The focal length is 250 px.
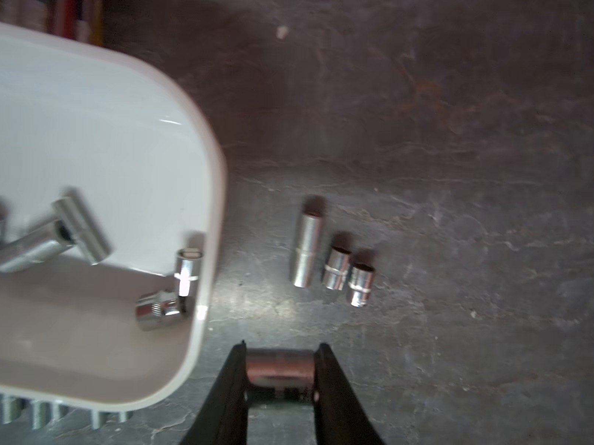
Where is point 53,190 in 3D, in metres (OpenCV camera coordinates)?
(-0.170, -0.021, 0.162)

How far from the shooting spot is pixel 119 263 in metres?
0.175

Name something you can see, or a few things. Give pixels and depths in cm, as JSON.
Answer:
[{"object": "short chrome socket", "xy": [281, 371], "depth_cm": 8.4}]

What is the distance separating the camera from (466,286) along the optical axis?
0.656ft

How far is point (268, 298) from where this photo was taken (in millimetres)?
191

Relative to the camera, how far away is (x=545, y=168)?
0.184 m

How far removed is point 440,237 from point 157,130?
0.209 m

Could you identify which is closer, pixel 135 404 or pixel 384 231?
pixel 135 404

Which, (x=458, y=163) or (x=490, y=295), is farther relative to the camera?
(x=490, y=295)

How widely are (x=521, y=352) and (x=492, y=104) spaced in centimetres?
18.2

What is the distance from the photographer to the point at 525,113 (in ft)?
0.577

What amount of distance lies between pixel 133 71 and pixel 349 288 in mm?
164

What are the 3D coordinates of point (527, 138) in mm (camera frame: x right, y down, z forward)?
(154, -53, 179)

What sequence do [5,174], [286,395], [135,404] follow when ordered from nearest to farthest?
[286,395] < [135,404] < [5,174]

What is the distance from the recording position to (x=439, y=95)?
0.554 ft

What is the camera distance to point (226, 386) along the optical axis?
7.2cm

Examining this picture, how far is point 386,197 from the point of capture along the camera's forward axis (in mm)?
180

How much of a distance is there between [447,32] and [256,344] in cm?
24.1
